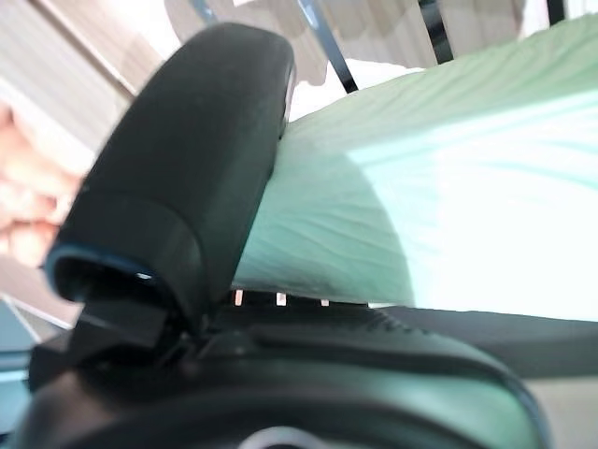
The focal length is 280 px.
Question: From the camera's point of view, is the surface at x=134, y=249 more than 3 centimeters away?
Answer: Yes.

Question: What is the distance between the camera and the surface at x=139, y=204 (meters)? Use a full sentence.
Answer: Along the camera's viewing axis, the surface at x=139, y=204 is 0.052 meters out.

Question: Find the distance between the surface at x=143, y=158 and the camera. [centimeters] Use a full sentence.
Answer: The range from the camera to the surface at x=143, y=158 is 5.5 centimeters.

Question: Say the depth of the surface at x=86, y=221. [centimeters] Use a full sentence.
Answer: Seen from the camera, the surface at x=86, y=221 lies at a depth of 5.0 centimeters.

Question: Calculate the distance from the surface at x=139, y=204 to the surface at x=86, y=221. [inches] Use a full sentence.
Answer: In the real scene, the surface at x=139, y=204 and the surface at x=86, y=221 are separated by 0.4 inches, point to point.

